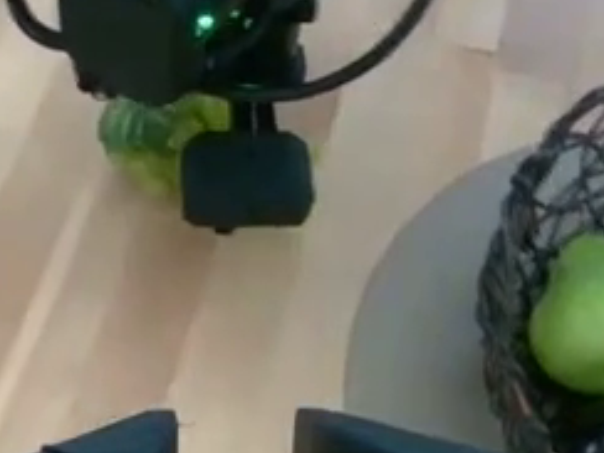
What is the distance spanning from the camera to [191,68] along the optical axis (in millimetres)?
313

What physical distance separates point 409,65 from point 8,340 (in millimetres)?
325

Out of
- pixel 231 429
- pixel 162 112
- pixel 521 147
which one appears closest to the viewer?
pixel 231 429

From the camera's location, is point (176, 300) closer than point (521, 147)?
Yes

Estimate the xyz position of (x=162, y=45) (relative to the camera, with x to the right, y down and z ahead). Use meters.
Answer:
(-0.053, -0.067, 0.303)

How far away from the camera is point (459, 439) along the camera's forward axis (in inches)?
17.24

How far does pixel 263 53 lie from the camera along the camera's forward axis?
39.5 centimetres

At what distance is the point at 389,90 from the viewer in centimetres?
56.3

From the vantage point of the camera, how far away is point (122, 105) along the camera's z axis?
483mm

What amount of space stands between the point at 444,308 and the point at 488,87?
17.1 centimetres

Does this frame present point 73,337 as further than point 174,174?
No

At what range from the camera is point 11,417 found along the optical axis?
0.41 meters

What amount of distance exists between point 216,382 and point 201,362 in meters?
0.01

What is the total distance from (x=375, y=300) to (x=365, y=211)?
0.06 meters

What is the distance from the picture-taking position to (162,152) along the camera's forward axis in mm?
480

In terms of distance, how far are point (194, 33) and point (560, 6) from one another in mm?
394

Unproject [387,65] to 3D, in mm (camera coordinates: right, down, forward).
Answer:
(54, -107, 575)

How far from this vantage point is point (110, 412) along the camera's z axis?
421 millimetres

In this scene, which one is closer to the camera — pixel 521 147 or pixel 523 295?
pixel 523 295

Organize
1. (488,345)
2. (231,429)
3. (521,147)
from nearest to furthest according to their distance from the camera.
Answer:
(488,345), (231,429), (521,147)

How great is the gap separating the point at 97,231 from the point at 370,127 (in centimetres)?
19.0

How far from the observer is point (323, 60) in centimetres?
57.1

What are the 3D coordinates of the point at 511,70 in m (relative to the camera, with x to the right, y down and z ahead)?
(0.136, -0.103, 0.584)
